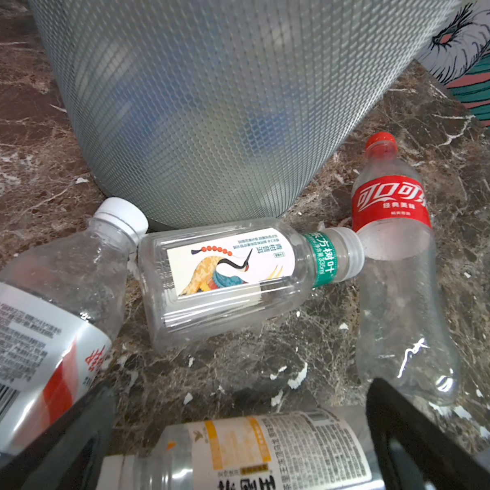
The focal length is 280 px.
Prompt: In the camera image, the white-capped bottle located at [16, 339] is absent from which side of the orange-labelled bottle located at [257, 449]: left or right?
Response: Right.

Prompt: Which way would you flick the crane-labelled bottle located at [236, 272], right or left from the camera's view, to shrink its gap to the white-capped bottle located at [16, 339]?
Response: Left.

